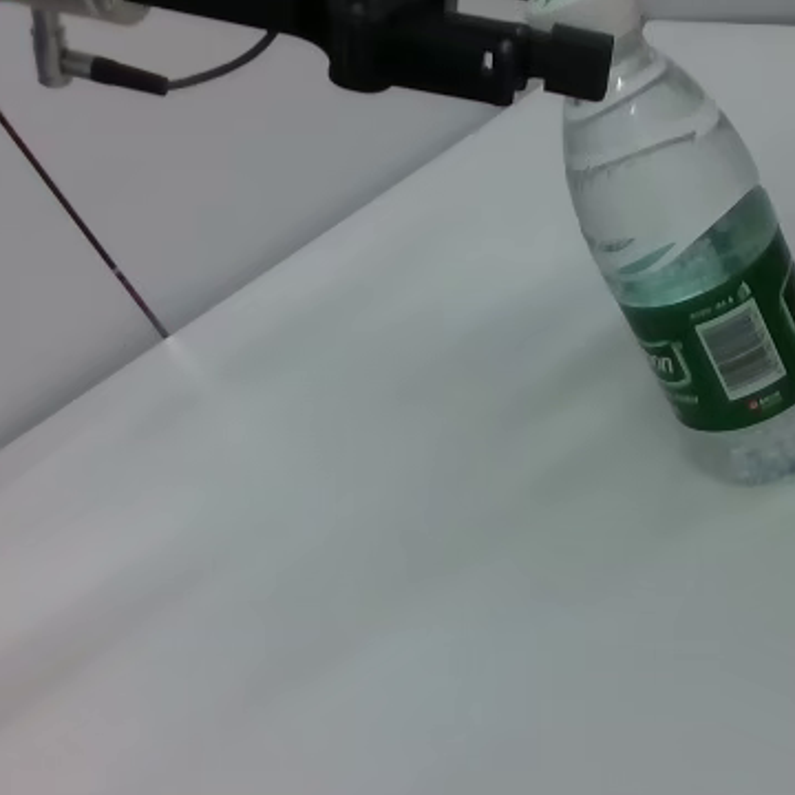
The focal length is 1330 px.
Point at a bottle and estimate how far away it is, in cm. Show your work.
Position in the image: (685, 241)
Endpoints: (594, 260), (763, 189)
Span in the image = √((763 - 594)² + (260 - 189)²) = 183 px
Physical span ≈ 5.8 cm
Depth = focal length · physical span / span in the image = 1330 · 5.8 / 183 = 42.2 cm
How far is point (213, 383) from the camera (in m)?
0.79
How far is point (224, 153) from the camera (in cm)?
87.4
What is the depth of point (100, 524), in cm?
69.4
